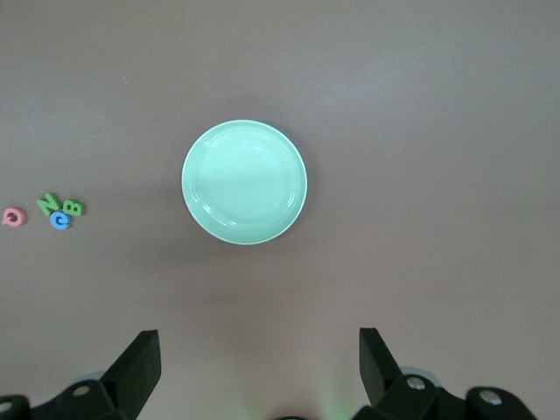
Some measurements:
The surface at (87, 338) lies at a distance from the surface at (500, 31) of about eight hundred seventy millimetres.
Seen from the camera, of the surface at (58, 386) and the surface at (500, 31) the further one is the surface at (58, 386).
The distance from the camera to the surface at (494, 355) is six hundred seventeen millimetres.
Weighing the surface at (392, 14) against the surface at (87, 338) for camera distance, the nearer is the surface at (392, 14).
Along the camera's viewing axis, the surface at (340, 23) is four hundred ninety-seven millimetres out.
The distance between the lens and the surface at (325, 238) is five hundred seventy-six millimetres.
